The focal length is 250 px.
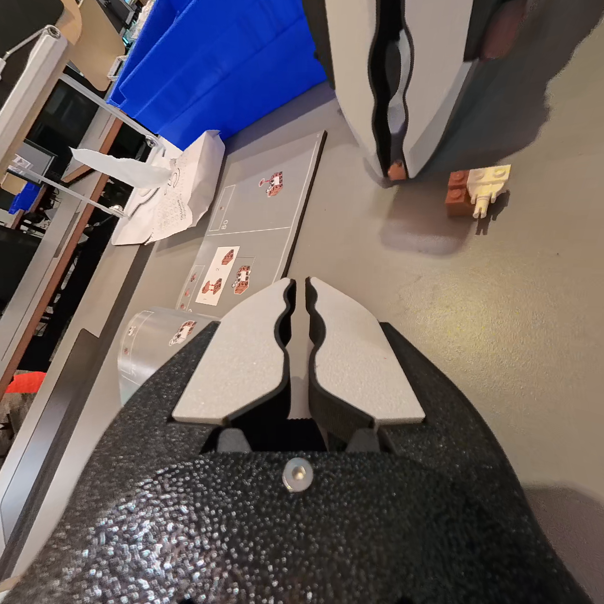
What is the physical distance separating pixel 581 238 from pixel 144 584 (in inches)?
6.74

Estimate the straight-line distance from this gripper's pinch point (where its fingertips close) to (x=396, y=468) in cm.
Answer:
10.4

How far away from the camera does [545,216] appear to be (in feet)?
0.38

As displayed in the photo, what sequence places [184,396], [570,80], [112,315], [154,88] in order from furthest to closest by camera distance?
[112,315], [154,88], [570,80], [184,396]

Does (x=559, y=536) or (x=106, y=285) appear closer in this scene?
(x=559, y=536)

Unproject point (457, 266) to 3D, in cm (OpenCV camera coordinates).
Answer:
(8.0, -1.8, 13.0)

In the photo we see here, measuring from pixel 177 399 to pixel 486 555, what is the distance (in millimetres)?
69

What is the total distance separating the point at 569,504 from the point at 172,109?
0.42m

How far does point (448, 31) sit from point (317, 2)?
6.6 centimetres

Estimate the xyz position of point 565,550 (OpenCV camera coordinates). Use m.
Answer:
(0.087, 0.082, 0.084)

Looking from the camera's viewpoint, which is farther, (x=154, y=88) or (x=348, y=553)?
(x=154, y=88)

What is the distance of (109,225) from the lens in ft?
4.44

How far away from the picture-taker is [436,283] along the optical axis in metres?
0.13

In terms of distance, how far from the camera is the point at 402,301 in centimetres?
13.9

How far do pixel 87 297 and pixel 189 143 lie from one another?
1.000 feet

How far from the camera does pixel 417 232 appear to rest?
0.483ft

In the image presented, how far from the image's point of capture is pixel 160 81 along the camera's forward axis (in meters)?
0.26

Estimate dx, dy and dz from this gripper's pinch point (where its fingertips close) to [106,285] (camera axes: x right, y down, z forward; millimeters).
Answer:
(-305, -15, 254)

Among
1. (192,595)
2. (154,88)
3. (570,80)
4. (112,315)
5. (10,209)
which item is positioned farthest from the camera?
(10,209)

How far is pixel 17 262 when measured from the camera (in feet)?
6.10

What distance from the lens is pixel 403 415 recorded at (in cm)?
6.3

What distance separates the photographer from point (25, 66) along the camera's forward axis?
0.32 metres

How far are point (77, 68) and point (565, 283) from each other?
2075 millimetres

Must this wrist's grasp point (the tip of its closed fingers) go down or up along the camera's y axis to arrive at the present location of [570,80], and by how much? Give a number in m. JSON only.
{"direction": "up", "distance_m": 0.101}

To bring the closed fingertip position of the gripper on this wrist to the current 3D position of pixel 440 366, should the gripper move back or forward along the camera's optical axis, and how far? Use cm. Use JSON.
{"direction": "back", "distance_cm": 2.3}

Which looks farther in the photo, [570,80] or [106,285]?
[106,285]

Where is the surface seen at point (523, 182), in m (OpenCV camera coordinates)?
(0.110, -0.059, 0.125)
